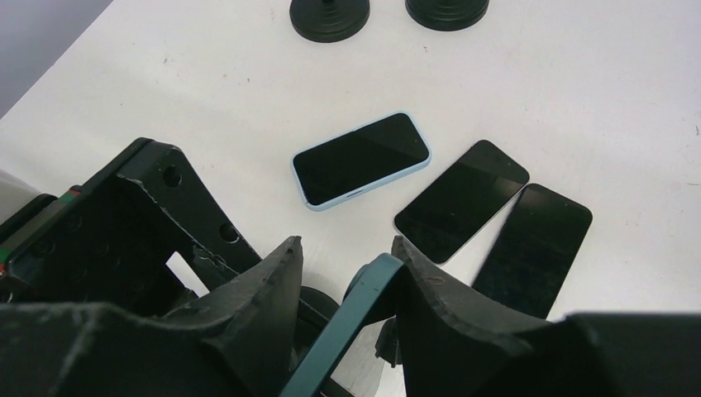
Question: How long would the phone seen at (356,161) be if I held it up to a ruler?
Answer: approx. 15.3 centimetres

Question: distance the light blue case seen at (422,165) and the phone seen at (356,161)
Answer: approx. 7.4 centimetres

